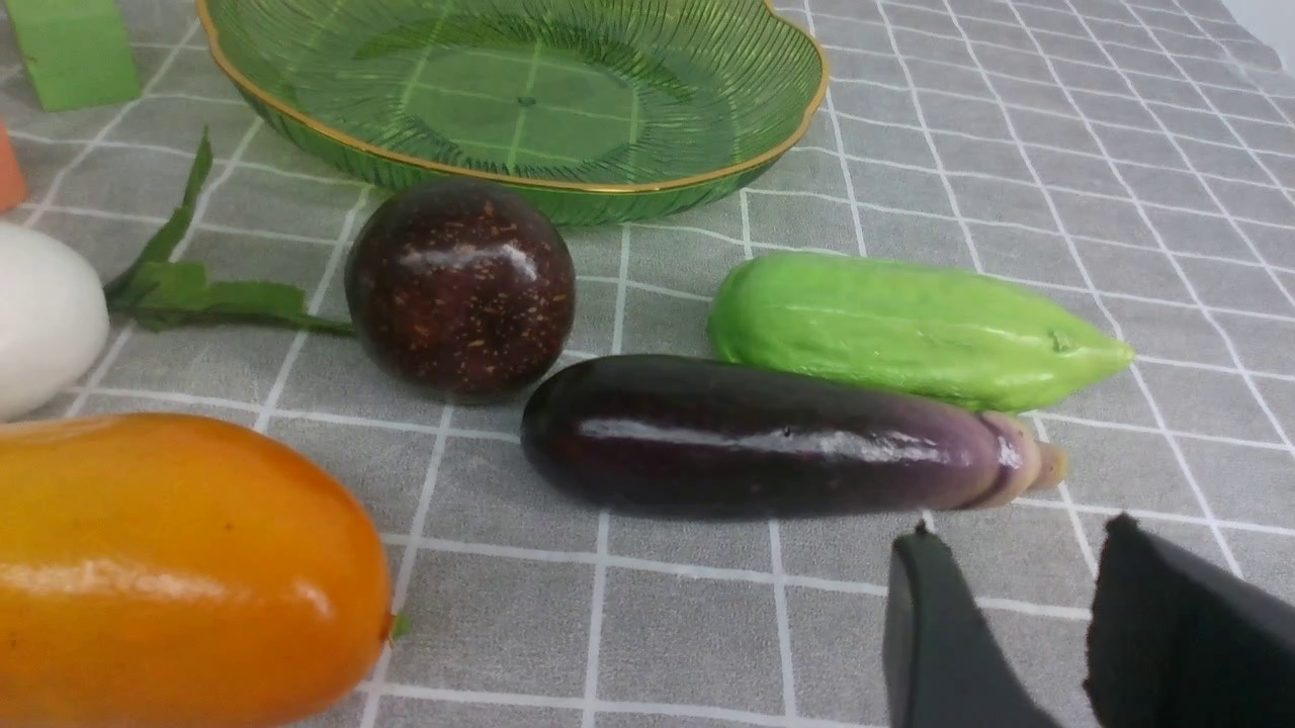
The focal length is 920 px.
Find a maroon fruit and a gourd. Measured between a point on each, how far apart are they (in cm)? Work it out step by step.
Maroon fruit: at (460, 288), depth ≈ 23.8 cm
Gourd: at (900, 329), depth ≈ 27.2 cm
Offset in the image plane ≈ 12.3 cm
Depth offset = 27.2 - 23.8 = 3.4 cm
Distance = √(offset in the image plane² + depth offset²) = √(12.3² + 3.4²) = 12.8 cm
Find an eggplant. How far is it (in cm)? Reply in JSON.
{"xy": [769, 440], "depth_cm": 24.1}
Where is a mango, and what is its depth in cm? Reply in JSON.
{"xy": [173, 566], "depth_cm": 16.0}
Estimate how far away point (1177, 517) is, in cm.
28.9
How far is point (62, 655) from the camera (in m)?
0.15
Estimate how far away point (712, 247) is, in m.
0.35
